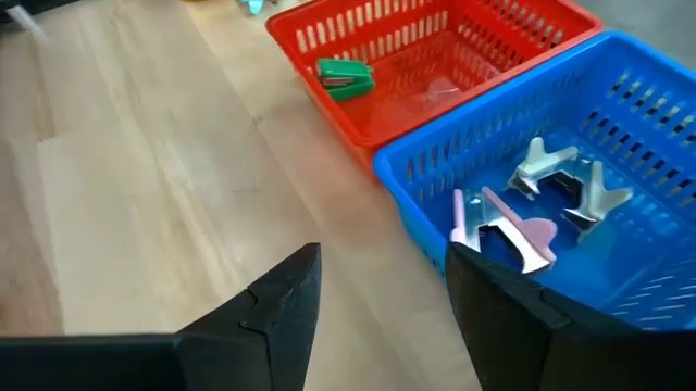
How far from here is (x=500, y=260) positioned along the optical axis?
0.564 feet

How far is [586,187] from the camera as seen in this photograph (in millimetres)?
175

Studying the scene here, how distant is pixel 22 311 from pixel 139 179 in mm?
87

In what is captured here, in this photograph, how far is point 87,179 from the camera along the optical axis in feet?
0.721

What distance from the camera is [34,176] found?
22.3cm

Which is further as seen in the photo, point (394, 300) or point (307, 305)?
point (394, 300)

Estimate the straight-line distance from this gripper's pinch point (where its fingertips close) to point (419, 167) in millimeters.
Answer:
67

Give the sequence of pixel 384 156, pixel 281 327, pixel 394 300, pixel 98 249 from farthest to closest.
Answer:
1. pixel 98 249
2. pixel 394 300
3. pixel 384 156
4. pixel 281 327

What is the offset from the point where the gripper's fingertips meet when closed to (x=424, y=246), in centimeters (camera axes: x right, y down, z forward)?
(2.4, 0.5, 6.1)

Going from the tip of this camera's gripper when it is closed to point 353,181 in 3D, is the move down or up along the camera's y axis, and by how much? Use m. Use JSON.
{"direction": "up", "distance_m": 0.027}

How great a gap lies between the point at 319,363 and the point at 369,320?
3.0 centimetres

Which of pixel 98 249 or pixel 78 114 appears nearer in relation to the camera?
pixel 98 249

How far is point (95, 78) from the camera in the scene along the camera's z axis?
270 mm

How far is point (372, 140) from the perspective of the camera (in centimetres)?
15.2

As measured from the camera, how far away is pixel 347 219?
197 millimetres

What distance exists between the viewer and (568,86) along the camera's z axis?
7.49 inches

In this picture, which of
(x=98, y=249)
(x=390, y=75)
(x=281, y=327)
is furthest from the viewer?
(x=390, y=75)

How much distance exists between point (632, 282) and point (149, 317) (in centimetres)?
23.6

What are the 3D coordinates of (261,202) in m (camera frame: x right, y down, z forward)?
(-0.054, 0.003, 0.205)

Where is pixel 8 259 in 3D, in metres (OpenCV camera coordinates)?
(-0.192, 0.035, 0.194)

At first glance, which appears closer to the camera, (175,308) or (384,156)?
(384,156)

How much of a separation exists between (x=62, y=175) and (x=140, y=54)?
0.119 metres

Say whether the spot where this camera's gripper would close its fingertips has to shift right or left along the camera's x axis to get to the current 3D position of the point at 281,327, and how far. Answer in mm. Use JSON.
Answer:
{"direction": "left", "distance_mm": 24}

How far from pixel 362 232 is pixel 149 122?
17.2cm

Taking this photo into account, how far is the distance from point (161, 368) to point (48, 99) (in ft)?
1.046

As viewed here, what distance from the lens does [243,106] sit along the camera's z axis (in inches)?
9.69

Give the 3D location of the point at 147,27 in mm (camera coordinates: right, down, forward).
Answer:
(-179, -146, 301)
